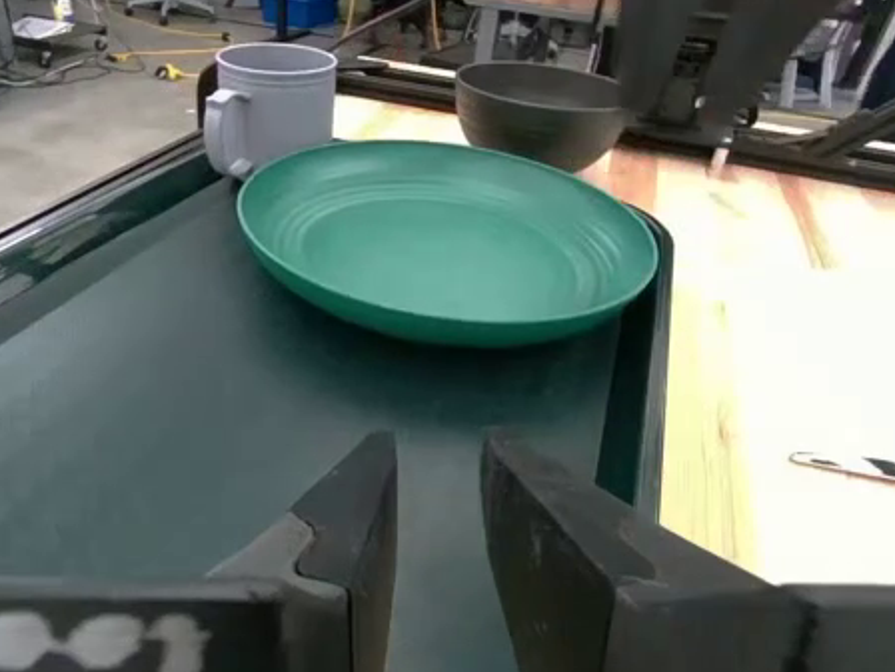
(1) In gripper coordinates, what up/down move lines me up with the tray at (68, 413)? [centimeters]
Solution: down 6.8cm
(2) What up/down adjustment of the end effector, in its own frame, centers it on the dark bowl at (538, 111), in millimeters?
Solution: up 56mm
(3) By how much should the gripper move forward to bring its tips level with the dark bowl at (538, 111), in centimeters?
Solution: 41.5cm
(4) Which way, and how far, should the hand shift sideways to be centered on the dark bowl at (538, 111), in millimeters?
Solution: right 101mm
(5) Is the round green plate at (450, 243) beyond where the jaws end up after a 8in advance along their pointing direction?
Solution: yes
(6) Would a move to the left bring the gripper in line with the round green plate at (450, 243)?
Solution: no
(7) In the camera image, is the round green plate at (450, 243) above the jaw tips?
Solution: yes
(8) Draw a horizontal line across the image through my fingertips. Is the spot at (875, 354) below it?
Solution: no
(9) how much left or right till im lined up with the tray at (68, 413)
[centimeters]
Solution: left 15.0cm
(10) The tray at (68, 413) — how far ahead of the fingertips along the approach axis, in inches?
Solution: 6.2in
